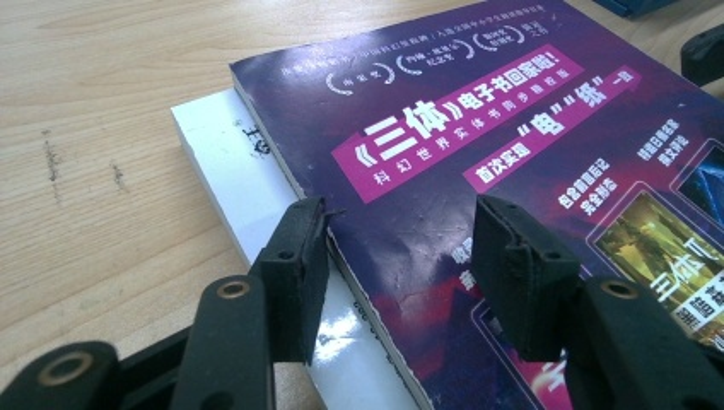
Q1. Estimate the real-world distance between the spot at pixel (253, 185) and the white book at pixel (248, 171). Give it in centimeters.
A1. It's about 0.6 centimeters.

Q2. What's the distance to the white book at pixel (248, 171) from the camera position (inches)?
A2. 4.2 inches.

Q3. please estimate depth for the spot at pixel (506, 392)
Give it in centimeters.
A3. Looks like 7.6 centimeters.

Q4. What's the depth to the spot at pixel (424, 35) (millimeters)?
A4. About 168 millimeters from the camera.

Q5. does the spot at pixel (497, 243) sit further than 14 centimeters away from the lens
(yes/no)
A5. no

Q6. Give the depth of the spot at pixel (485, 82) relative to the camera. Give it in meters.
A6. Somewhere near 0.150 meters.

